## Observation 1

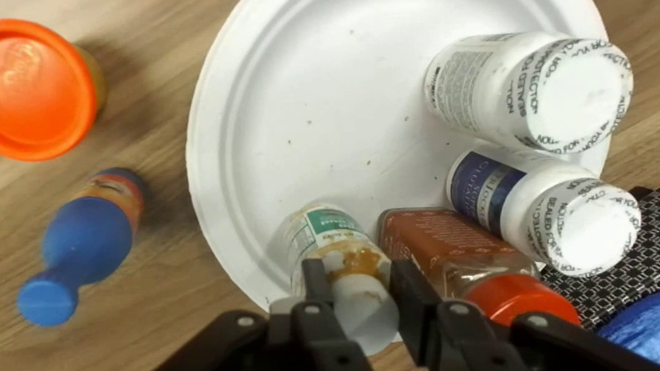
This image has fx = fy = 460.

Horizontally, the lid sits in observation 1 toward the left.
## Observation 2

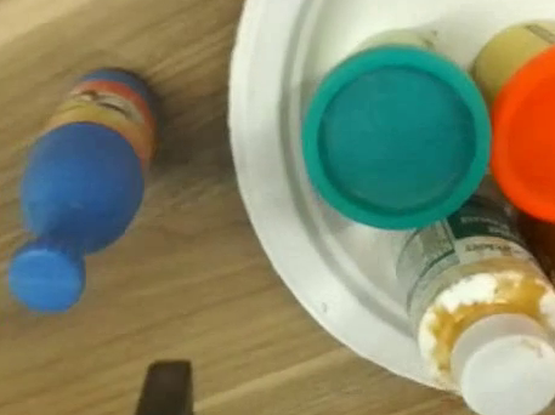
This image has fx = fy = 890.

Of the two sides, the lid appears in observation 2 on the right.
